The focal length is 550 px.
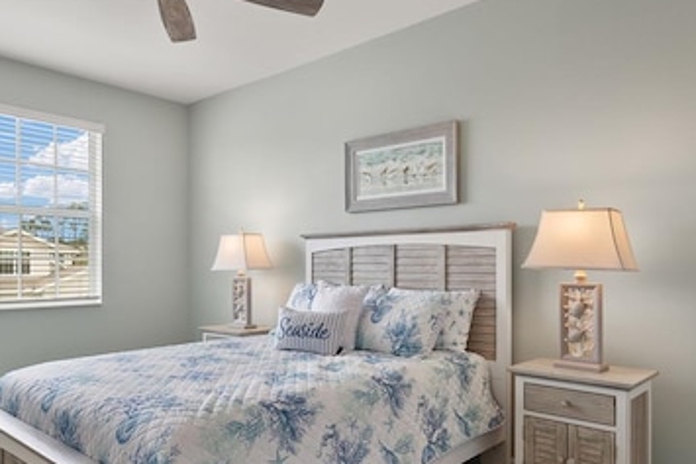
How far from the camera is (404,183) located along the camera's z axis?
11.9 feet

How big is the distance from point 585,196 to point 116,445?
2.44 m

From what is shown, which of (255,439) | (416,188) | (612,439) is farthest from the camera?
(416,188)

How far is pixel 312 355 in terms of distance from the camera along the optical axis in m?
2.84

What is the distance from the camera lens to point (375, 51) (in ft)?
12.8

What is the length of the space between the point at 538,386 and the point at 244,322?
2.59m

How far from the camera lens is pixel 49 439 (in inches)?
77.7

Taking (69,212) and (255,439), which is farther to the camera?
(69,212)

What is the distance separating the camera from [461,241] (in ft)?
10.7

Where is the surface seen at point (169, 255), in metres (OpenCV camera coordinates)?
(-1.67, 0.24, 5.20)

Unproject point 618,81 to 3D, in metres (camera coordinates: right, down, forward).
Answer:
(1.36, -0.74, 2.79)

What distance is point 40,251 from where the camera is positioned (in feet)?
14.5

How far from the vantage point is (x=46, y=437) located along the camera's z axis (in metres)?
2.00

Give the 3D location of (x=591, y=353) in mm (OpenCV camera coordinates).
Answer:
(1169, 589, 2567)

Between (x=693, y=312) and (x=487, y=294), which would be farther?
(x=487, y=294)

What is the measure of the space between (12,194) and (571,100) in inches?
157

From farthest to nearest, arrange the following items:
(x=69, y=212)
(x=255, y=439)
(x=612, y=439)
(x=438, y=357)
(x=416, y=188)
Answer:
(x=69, y=212)
(x=416, y=188)
(x=438, y=357)
(x=612, y=439)
(x=255, y=439)

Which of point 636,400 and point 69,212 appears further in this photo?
point 69,212

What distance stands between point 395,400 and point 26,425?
1482 millimetres

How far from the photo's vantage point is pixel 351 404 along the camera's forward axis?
2.07 m

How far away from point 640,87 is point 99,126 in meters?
4.06

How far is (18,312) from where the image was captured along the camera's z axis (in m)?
4.19

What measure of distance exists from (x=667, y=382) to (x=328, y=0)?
2.76 meters
